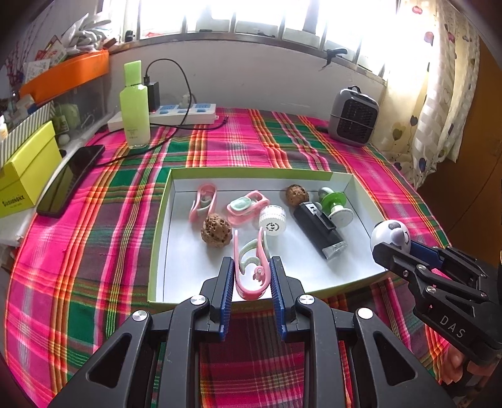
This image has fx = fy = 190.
Which of the white cap at [272, 220] or the grey heater would need the larger backdrop to be photographed in full?
the grey heater

With only a small cloth at hand, which would be harder to cover completely, the white cap at [272, 220] or the grey heater?
the grey heater

If I want to set a napkin beside the grey heater on the side facing the green bottle at [134, 106], which side of the grey heater is that in the image, left or right?
left

Suppose both were swapped for identical balls at the same spots. Which ball would appear tinier, the grey heater or the pink-and-green clip?
the grey heater

A curtain drawn across the picture starting from the left side would cover which first, the green-and-white spool or the green bottle at [134, 106]?
the green bottle

To separate the pink-and-green clip from the green-and-white spool by inserting the gripper between them, on which side of the pink-and-green clip does it enter in the image, left or right?
right

